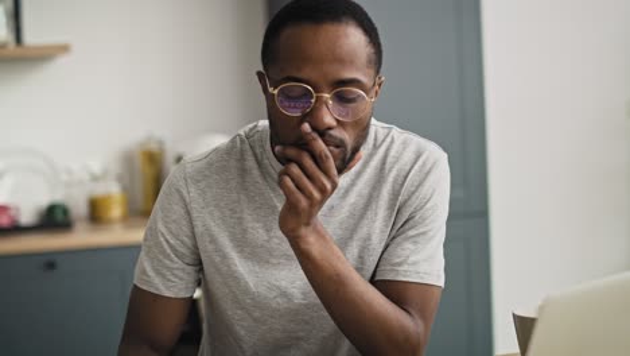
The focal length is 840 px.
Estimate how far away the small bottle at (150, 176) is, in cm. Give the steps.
Edge pixels: (146, 138), (150, 212)
Real size ≈ 27.8 cm
Apparent size = √((150 - 146)² + (212 - 138)²) = 74 px
Depth = focal length × real size / apparent size = 840 × 27.8 / 74 = 315.6 cm
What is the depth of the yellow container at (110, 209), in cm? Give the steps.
Edge pixels: (89, 207), (127, 207)
Real size ≈ 14.2 cm
Apparent size = 127 - 89 = 38 px
Depth = focal length × real size / apparent size = 840 × 14.2 / 38 = 313.9 cm
